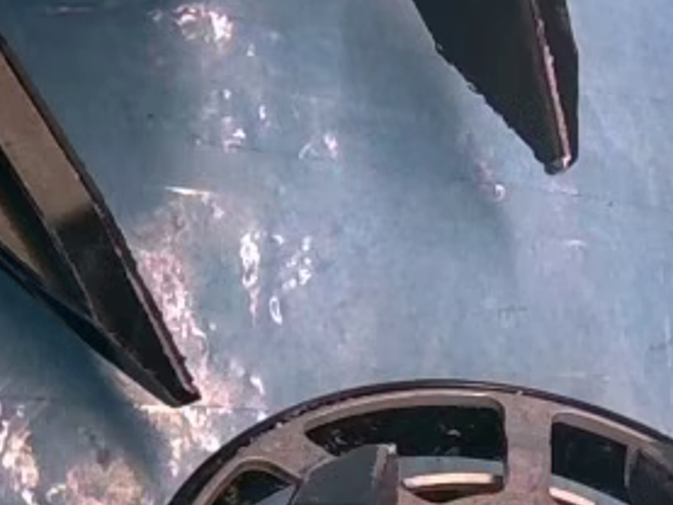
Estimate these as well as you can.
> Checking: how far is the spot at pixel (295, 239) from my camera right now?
171 millimeters
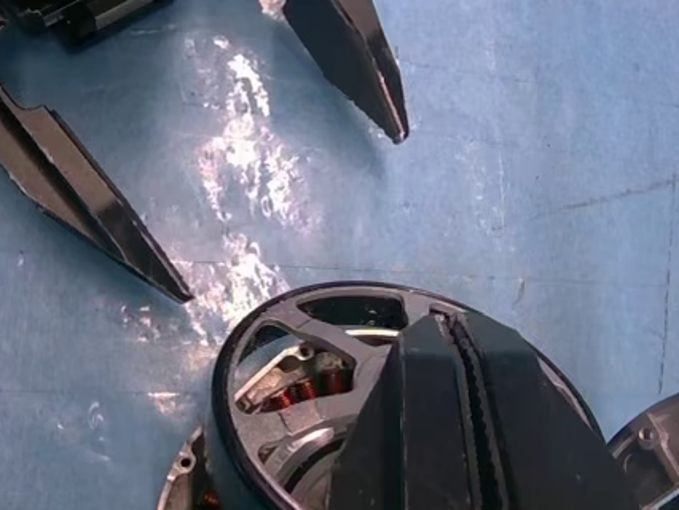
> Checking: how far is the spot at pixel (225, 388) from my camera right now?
121 millimeters
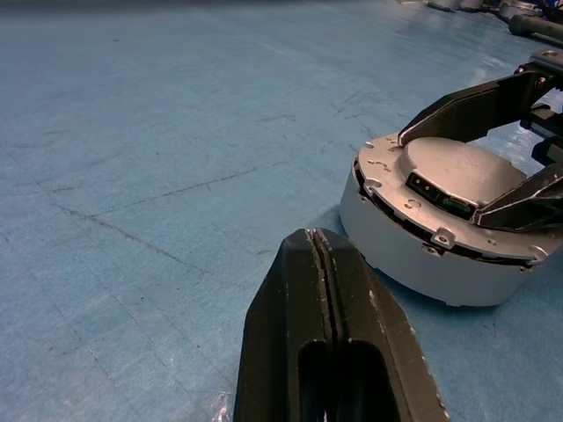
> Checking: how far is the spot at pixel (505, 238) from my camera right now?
126 millimeters
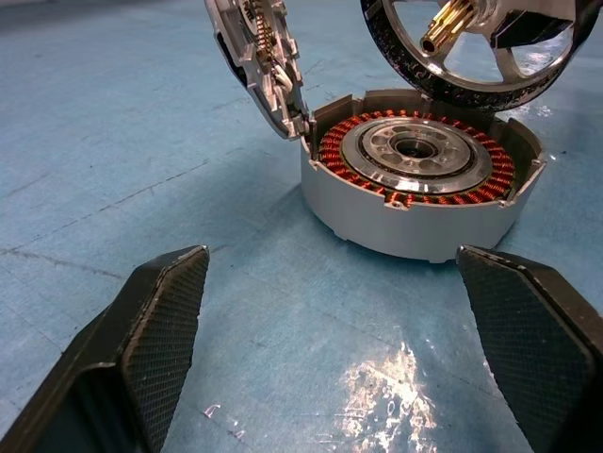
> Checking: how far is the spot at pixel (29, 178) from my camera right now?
178 millimeters
